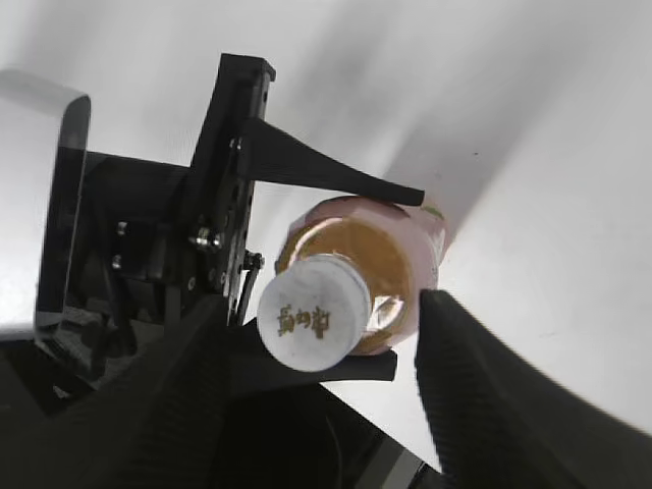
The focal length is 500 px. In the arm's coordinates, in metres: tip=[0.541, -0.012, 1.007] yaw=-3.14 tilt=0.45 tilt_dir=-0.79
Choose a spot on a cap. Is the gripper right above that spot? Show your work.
Cap: pixel (313, 323)
Going straight down, the gripper lands at: (339, 315)
Error right in the picture ≈ -0.007 m
Error up in the picture ≈ -0.002 m
Picture right, in the arm's axes = (cos(yaw), sin(yaw)) = (cos(-3.14), sin(-3.14)) = (-1.000, -0.002)
Picture up, in the arm's axes = (-sin(yaw), cos(yaw)) = (0.002, -1.000)
Move = error right × picture right + error up × picture up = -0.007 × (-1.000, -0.002) + (-0.002) × (0.002, -1.000) = (0.007, 0.002) m
Target = tip + move = (0.541, -0.012) + (0.007, 0.002) = (0.548, -0.010) m
Length of the move = √(0.007² + 0.002²) = 0.007 m
Lined up (within 0.02 m)? 0.007 < 0.02, so yes
